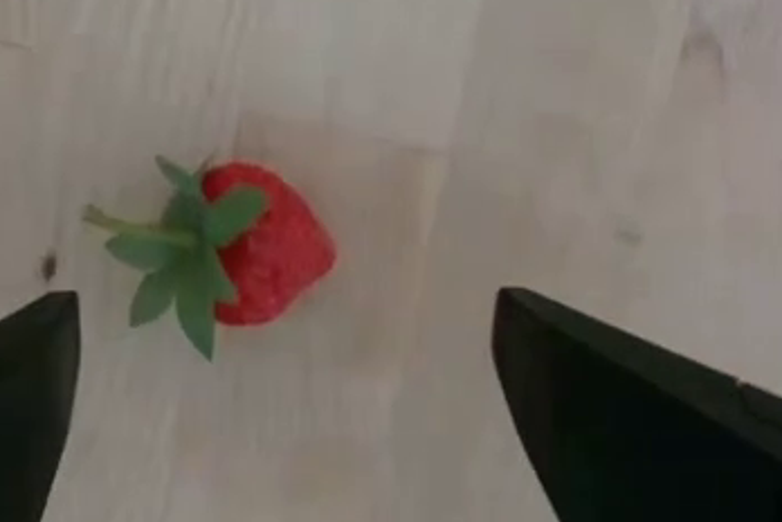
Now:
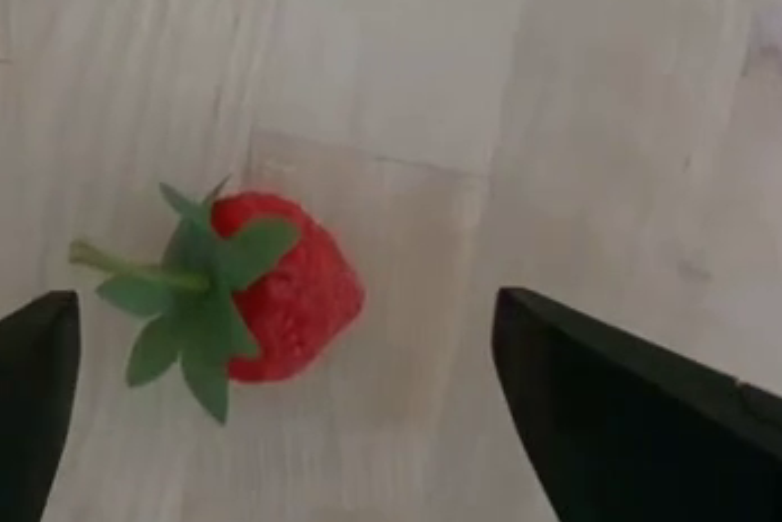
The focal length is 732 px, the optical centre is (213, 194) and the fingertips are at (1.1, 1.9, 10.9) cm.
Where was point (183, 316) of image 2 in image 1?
[176, 268]
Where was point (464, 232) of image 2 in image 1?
[425, 198]
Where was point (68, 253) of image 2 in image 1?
[80, 214]
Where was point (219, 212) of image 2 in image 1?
[207, 180]
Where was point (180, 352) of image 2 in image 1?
[174, 298]
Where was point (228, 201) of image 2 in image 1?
[215, 171]
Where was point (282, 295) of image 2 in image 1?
[259, 251]
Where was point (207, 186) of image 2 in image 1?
[199, 157]
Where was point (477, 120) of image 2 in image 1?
[439, 101]
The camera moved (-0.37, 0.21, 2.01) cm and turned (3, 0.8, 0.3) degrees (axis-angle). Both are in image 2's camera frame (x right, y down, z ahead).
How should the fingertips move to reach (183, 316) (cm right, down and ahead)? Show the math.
In image 1: (176, 268)
Lens distortion: small, but the parallax is too slight for a reliable depth
Depth by eye ≈ 11.6 cm
Right of the camera = (x − centre x) × depth ÷ focal length = (183 − 213) × 11.6 ÷ 732 = -0.5 cm
Down from the camera = (y − centre y) × depth ÷ focal length = (316 − 194) × 11.6 ÷ 732 = 1.9 cm
From the fingertips = (right, down, depth) − fingertips = (-0.5, 1.9, 11.6) − (1.1, 1.9, 10.9) = (-1.6, 0.0, 0.7) cm
Between the fingers? maybe
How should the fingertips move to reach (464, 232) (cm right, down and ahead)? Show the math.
In image 1: (425, 198)
Lens distortion: small
Without the rotation = (425, 198) rotated by (-3, -0.8, -0.3) degrees = (414, 235)
Shift in x = 414 − 464 = -50 px
Pixels from centre = 414 − 213 = 201 px
Depth = (focal length × move right − pixels from centre × move ahead) ÷ shift = (732 × (-0.37) − 201 × 2.01) ÷ (-50) = (-270.84 − 404.01) ÷ (-50) = -674.85 ÷ (-50) = 13.5 cm
Right of the camera = (x − centre x) × depth ÷ focal length = (464 − 213) × 13.5 ÷ 732 = 4.6 cm
Down from the camera = (y − centre y) × depth ÷ focal length = (232 − 194) × 13.5 ÷ 732 = 0.7 cm
From the fingertips = (right, down, depth) − fingertips = (4.6, 0.7, 13.5) − (1.1, 1.9, 10.9) = (3.5, -1.2, 2.6) cm
Between the fingers? no
